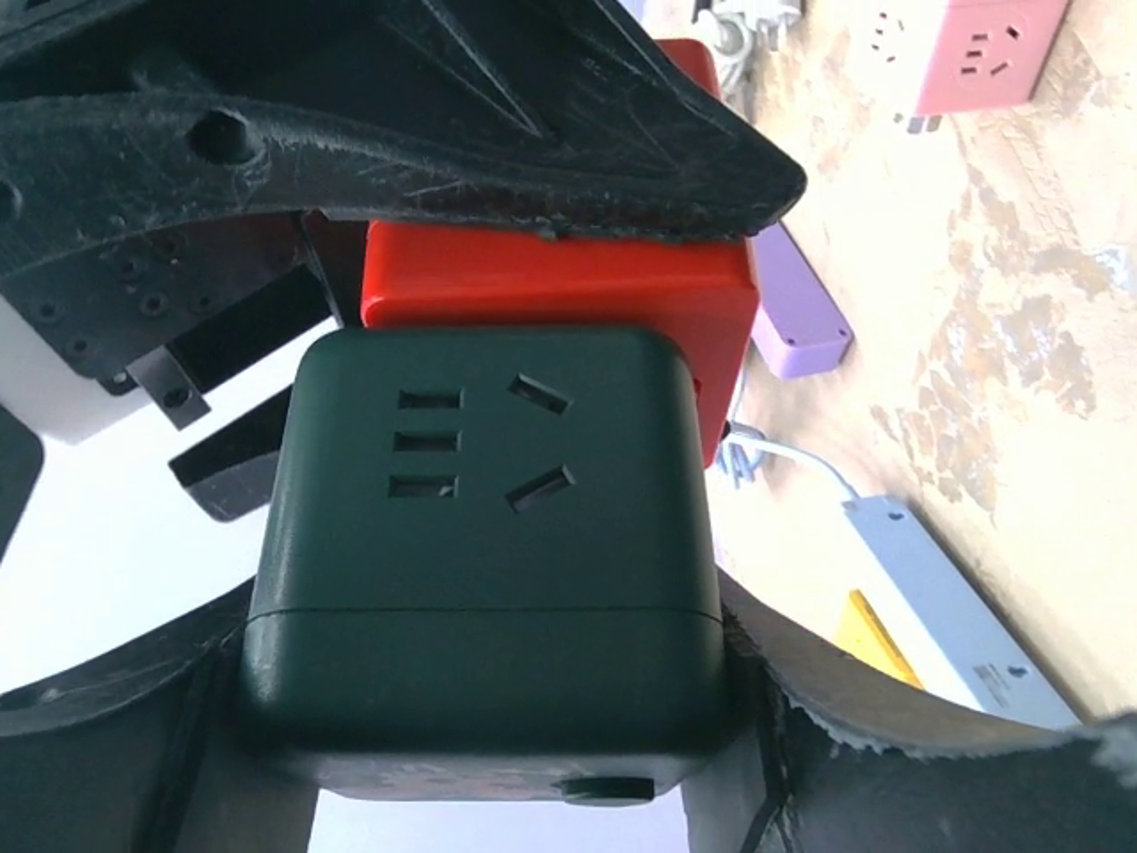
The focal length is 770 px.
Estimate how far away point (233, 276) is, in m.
0.152
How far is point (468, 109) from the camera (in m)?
0.114
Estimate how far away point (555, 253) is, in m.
0.111
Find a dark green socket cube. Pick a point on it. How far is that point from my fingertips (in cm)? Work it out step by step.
Where the fingertips would meet: pixel (507, 558), depth ~ 14.8 cm
Dark green socket cube: pixel (487, 635), depth ~ 8.3 cm
Forward = object depth - fingertip depth = 8.3 - 14.8 = -6.5 cm
Right of the fingertips ~ 0.1 cm
Down from the fingertips ~ -0.2 cm
Total distance = sqrt(forward**2 + right**2 + down**2) = sqrt((-6.5)**2 + 0.1**2 + (-0.2)**2) = 6.5 cm
